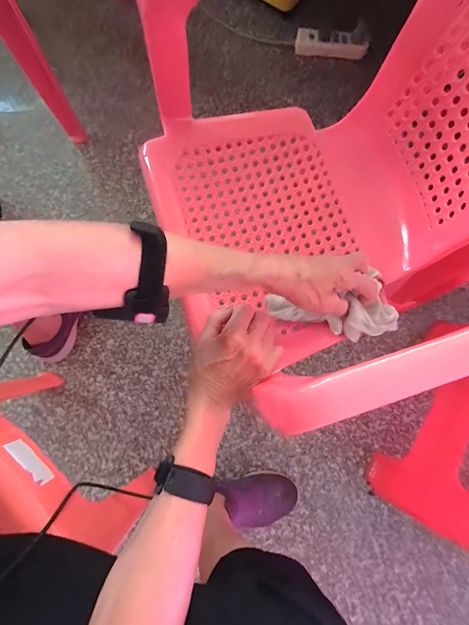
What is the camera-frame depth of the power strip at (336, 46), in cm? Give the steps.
Edges: (294, 41), (368, 48)
Real size across the view ≈ 20.2 cm
Apparent size = √((368 − 294)² + (48 − 41)²) = 74 px
Focal length ≈ 320 px
Depth = focal length × real size ÷ apparent size = 320 × 20.2 ÷ 74 = 87.4 cm
